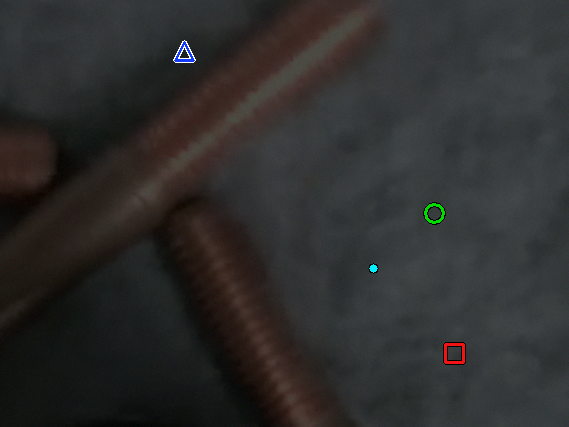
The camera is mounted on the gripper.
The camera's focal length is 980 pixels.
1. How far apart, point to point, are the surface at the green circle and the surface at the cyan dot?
0.9cm
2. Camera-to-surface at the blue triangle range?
11.1cm
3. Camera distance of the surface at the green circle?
11.5cm
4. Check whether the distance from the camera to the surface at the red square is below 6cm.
no
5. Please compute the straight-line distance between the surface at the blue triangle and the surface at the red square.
4.7cm
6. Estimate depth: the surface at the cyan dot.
11.6cm
